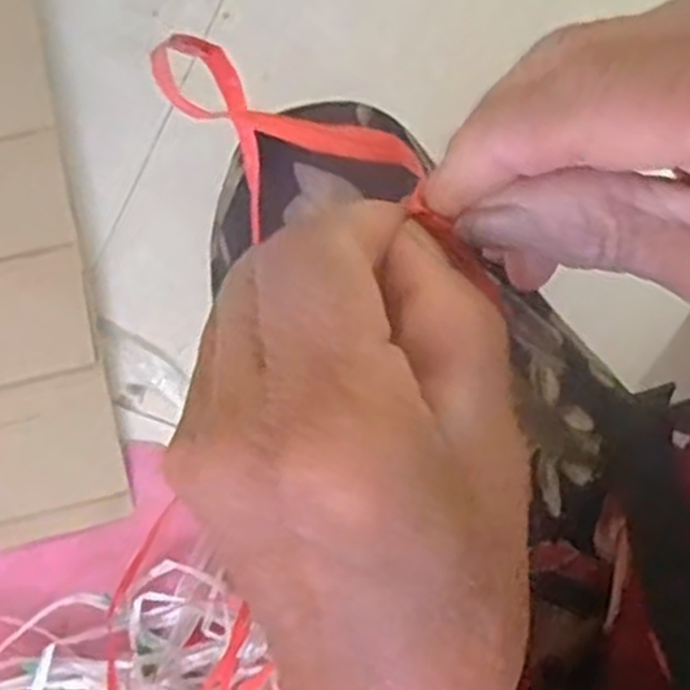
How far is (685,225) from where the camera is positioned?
0.19 metres

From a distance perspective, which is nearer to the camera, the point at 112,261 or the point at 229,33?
the point at 112,261

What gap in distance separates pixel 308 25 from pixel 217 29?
9.0 centimetres

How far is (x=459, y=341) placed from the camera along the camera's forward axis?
0.18 meters

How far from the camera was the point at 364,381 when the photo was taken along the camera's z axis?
15.6 cm

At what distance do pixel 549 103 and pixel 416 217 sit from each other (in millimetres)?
40

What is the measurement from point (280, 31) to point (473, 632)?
2.791 ft

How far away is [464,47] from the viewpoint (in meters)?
0.94

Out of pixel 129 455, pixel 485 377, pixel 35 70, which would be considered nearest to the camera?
pixel 485 377

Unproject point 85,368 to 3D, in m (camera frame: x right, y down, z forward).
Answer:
(-0.227, 0.021, 0.827)

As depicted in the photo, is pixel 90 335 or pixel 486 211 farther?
pixel 90 335

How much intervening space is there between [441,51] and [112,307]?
413 millimetres

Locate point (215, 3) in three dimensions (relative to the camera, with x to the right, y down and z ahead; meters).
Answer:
(-0.128, -0.339, 0.932)

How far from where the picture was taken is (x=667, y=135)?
0.545ft

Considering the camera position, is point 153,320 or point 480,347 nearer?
point 480,347

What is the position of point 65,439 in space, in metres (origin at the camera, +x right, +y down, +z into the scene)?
(-0.238, 0.081, 0.807)

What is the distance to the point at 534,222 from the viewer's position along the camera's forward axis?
19.5 centimetres

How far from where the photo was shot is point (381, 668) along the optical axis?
174mm

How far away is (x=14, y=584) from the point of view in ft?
2.50

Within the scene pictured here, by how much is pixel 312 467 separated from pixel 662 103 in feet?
0.30

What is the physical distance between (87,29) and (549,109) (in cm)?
83.6

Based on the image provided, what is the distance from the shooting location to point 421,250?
7.65 inches

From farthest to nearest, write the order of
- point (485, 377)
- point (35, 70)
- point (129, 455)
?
1. point (35, 70)
2. point (129, 455)
3. point (485, 377)
